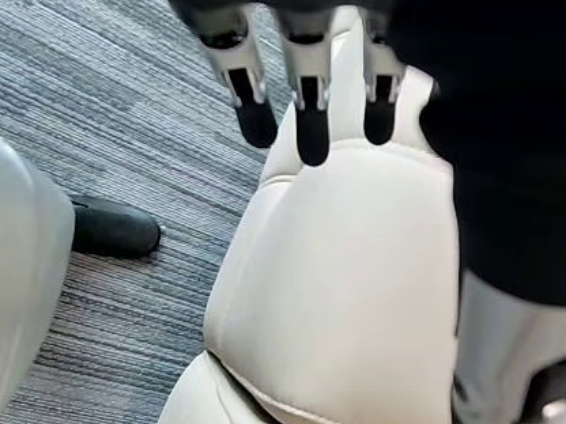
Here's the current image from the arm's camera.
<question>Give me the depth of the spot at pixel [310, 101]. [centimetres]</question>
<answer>15.3cm</answer>
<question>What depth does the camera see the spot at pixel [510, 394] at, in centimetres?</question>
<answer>6.5cm</answer>
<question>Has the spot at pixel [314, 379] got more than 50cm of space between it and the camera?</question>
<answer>Nope</answer>
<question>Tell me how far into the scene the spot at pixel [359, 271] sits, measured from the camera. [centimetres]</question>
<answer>26.6cm</answer>
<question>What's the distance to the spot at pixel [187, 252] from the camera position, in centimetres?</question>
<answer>61.4cm</answer>
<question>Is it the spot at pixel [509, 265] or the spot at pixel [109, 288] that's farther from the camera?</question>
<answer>The spot at pixel [109, 288]</answer>
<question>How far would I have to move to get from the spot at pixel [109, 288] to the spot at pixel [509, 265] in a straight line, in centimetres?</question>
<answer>59.0cm</answer>
